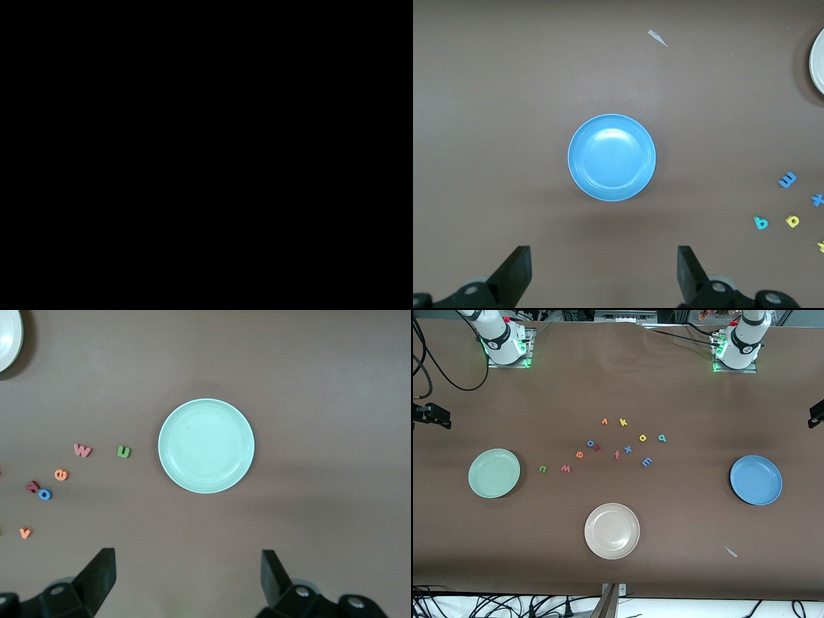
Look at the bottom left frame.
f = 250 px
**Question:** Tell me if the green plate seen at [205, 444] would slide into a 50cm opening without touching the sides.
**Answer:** Yes

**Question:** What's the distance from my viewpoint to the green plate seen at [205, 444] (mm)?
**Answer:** 534mm

